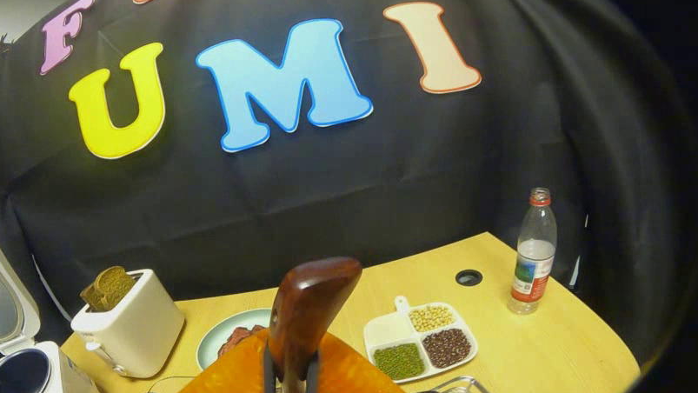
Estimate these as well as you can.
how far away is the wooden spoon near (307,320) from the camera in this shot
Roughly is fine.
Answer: approx. 3in
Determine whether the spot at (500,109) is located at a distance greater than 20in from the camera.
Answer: yes
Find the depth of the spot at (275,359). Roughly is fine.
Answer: approx. 4in
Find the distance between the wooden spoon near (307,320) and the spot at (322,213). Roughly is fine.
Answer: approx. 22in
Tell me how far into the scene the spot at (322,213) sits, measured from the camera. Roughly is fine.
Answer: approx. 26in
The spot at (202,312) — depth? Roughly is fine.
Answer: approx. 21in
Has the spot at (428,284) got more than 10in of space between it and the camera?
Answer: yes
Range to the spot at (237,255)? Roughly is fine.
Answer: approx. 25in
